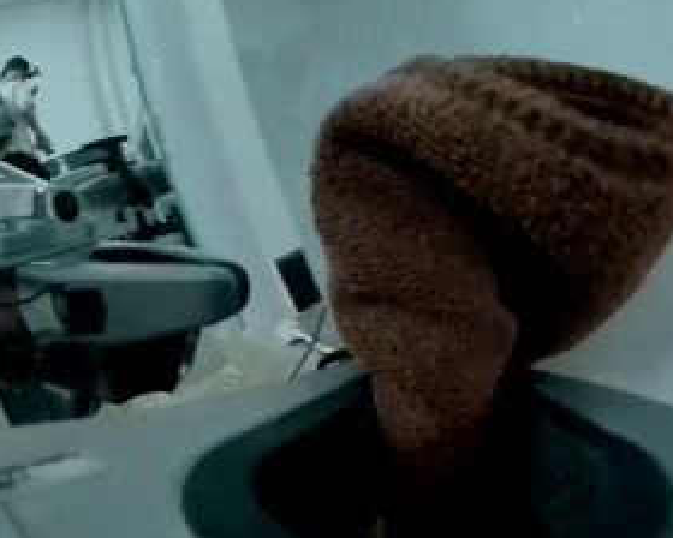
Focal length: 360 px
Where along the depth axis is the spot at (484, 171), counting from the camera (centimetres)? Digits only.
6.1
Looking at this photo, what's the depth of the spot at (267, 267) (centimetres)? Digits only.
61.6
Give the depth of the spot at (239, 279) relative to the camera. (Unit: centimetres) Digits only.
18.4
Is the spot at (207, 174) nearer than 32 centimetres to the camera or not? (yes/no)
no
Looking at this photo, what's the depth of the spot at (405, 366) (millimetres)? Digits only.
73
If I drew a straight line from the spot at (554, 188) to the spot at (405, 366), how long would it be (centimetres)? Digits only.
4.5
